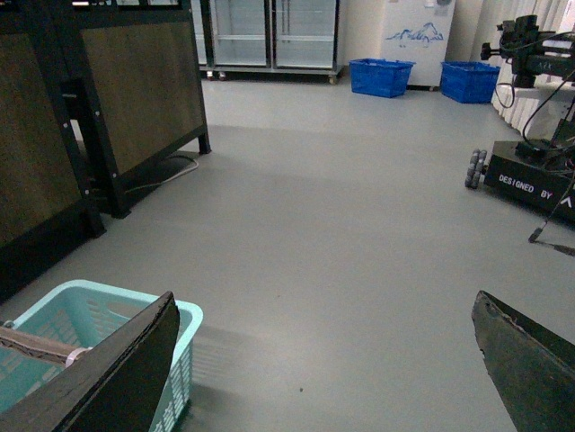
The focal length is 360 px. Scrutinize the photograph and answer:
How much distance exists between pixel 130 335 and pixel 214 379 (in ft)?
2.24

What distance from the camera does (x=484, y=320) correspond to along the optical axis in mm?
92

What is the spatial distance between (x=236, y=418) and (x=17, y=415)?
25.47 inches

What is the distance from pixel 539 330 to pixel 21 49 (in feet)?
3.65

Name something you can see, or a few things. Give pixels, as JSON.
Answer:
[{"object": "white lettering", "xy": [529, 186]}]

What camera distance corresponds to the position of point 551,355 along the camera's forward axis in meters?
0.07

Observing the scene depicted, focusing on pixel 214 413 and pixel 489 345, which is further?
pixel 214 413

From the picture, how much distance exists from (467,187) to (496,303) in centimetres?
150.1

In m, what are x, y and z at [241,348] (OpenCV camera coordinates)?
(-0.099, 0.272, 0.757)

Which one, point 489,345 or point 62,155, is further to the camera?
point 62,155

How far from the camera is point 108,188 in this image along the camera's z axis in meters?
1.19

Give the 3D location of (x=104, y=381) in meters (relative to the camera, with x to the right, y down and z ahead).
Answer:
(-0.035, 0.031, 0.068)

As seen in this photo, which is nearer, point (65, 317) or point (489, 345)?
point (489, 345)

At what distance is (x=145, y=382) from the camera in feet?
0.27

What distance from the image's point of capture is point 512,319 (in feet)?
0.28

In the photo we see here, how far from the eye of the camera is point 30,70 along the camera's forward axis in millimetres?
865

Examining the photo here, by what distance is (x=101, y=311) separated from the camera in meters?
0.63

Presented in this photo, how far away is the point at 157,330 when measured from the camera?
8.5 cm
